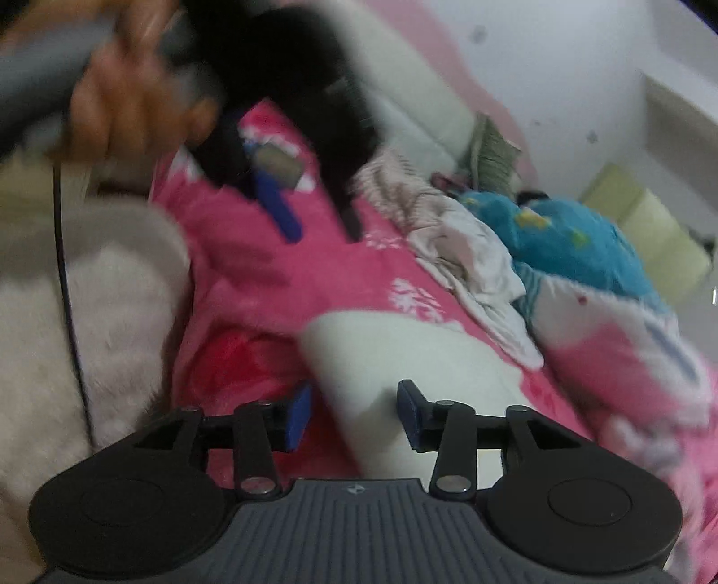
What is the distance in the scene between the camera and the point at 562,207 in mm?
687

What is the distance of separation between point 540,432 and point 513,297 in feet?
2.124

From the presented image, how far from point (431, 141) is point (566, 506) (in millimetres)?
1280

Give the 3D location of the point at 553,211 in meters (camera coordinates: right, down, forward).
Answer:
(0.480, -0.238, 0.694)

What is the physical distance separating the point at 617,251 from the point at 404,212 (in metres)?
0.566

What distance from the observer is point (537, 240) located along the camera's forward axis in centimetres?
70.4

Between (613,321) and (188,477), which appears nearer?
(188,477)

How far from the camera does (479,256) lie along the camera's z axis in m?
0.572

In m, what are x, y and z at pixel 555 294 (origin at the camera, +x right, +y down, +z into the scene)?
(0.408, -0.030, 0.603)

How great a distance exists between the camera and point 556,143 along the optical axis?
1.463 meters

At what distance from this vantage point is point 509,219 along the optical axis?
0.742 m

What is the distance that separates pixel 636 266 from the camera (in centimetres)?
63.0

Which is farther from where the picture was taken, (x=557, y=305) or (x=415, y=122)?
(x=415, y=122)

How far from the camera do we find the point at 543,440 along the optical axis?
7.5 centimetres

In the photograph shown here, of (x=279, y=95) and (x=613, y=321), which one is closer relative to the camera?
(x=279, y=95)

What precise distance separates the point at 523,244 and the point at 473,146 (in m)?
0.624

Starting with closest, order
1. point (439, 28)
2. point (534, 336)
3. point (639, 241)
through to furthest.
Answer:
point (534, 336)
point (439, 28)
point (639, 241)

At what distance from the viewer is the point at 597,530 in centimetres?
3.7

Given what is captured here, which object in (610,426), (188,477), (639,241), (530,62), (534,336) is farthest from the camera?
(639,241)

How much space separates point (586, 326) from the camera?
0.554 meters

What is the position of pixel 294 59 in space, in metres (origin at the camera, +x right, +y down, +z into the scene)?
(-0.025, -0.099, 0.106)

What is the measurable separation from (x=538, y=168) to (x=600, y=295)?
137.6 cm

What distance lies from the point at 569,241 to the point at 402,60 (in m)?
0.761
